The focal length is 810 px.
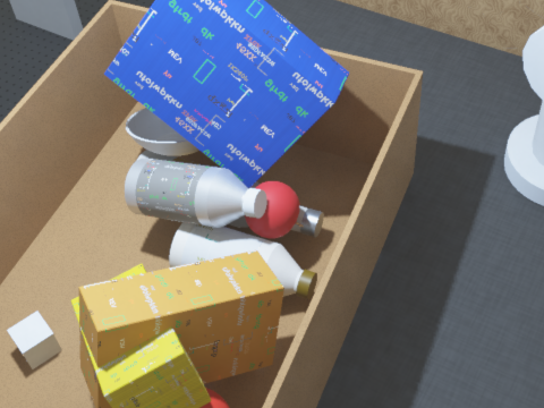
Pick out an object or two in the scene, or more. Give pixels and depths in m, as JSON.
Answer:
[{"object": "bottle", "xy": [190, 193], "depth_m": 0.855}, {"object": "cube", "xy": [34, 340], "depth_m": 0.856}, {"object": "box", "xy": [227, 69], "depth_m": 0.844}]

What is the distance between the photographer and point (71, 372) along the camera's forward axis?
870mm

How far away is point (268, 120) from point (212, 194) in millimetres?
100

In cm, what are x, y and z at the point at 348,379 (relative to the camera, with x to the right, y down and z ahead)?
(7.9, 18.1, 84.5)

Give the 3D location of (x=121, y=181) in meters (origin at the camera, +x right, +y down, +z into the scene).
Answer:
(-0.190, -0.028, 1.035)

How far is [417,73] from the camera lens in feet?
2.891

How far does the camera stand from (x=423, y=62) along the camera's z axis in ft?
3.744

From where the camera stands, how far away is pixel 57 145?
97.4 centimetres

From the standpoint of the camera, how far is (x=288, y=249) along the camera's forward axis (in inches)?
37.40

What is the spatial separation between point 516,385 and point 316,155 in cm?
37.8

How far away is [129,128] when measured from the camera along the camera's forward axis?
98.2 centimetres

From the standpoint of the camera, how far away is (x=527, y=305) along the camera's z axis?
2.901 ft

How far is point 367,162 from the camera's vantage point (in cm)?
102.4
